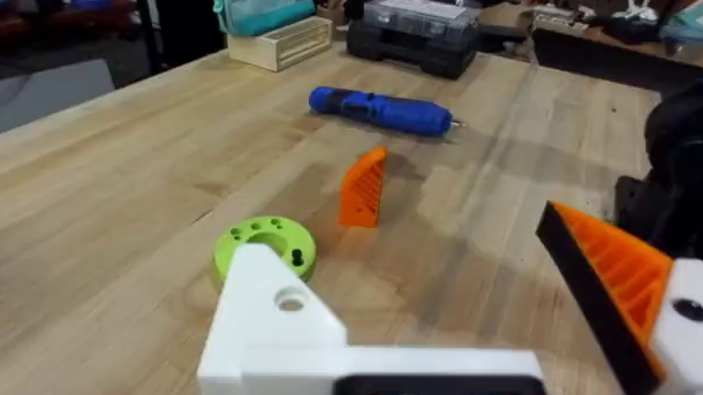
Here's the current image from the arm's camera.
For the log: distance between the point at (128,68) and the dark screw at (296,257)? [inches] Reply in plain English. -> Straight-line distance, the point at (128,68) to the dark screw at (296,257): 121 inches.
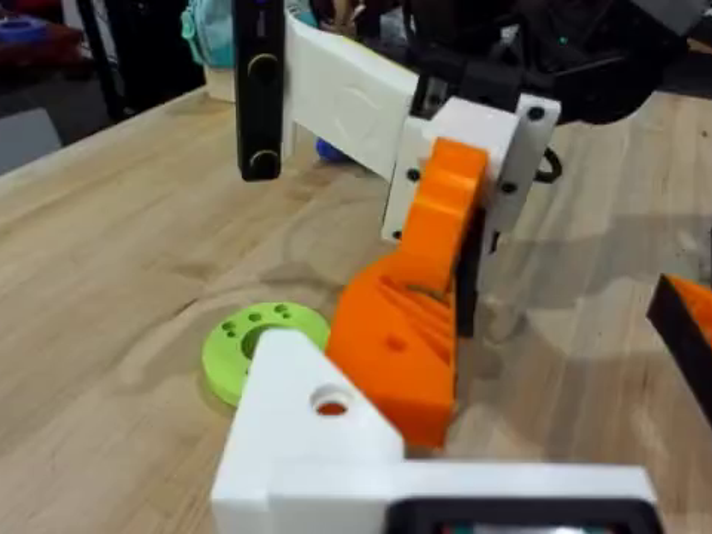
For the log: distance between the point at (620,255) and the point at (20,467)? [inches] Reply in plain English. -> Straight-line distance, the point at (620,255) to the point at (20,467): 19 inches.
